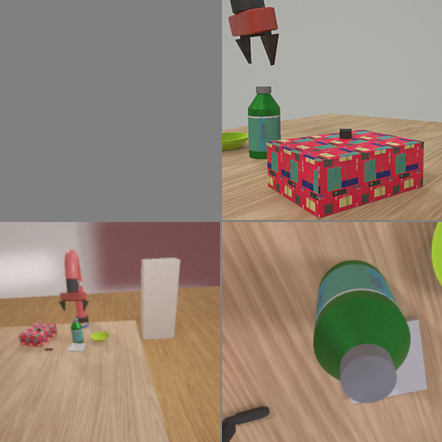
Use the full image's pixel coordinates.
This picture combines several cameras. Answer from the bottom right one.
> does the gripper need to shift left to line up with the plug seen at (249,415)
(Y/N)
Y
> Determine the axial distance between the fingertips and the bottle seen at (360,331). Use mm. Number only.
61
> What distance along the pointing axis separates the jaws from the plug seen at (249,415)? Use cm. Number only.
18.7
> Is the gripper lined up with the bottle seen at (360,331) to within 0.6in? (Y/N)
N
